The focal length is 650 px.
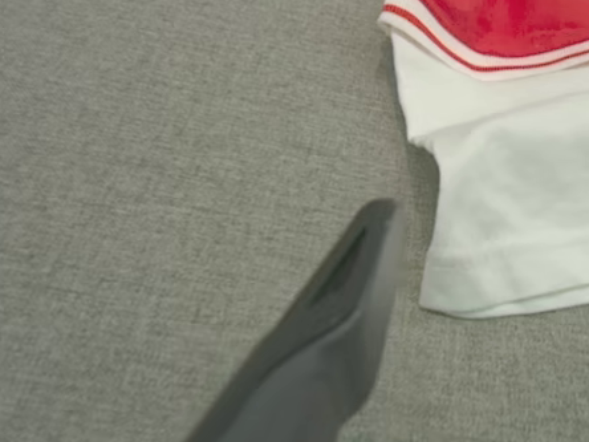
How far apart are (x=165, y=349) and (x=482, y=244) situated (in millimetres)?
79

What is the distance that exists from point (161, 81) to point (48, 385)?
97 millimetres

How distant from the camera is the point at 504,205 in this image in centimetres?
17.1

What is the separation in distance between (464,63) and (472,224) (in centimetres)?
6.9

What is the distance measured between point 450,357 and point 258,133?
0.294 feet

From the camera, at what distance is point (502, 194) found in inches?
6.72

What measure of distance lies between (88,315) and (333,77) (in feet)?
0.35

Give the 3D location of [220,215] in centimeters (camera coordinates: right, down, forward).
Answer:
(-1.8, -0.2, 18.6)

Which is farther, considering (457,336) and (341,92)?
(341,92)

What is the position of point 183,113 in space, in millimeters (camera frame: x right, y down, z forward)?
(-31, -32, 210)

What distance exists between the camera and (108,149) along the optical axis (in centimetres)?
19.9

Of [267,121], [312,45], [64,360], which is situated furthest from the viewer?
[312,45]

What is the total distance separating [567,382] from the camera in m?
0.16

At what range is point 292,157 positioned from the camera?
0.657ft

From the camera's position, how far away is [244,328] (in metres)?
0.17

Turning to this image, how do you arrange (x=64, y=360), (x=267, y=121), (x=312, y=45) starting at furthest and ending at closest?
1. (x=312, y=45)
2. (x=267, y=121)
3. (x=64, y=360)

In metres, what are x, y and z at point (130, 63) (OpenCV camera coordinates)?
(-0.048, -0.049, 0.222)

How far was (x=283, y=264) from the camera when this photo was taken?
17.7 cm

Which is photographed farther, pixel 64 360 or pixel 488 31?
pixel 488 31

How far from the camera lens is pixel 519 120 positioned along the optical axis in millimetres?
175

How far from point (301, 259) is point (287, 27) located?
10.1 centimetres

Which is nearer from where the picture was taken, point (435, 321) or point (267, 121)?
point (435, 321)

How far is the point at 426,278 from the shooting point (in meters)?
0.17
